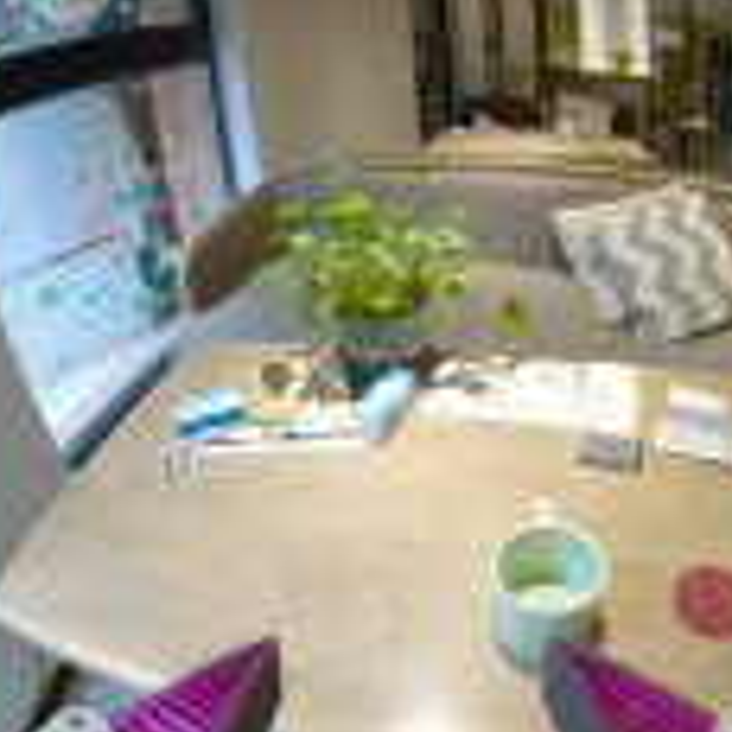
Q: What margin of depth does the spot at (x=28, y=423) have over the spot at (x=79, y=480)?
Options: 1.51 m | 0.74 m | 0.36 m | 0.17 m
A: 0.36 m
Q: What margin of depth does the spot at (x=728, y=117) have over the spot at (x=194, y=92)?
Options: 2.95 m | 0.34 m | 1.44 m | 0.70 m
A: 2.95 m
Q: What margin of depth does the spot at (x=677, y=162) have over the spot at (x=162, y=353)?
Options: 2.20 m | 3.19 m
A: 3.19 m
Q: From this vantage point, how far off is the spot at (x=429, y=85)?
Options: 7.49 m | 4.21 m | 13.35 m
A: 4.21 m
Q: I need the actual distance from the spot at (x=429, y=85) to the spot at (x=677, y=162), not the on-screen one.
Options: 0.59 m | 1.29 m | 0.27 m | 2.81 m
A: 2.81 m
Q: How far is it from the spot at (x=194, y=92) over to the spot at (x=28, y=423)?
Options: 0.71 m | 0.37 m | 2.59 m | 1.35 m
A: 1.35 m
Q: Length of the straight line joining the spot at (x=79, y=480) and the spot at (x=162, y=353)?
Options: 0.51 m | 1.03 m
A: 1.03 m
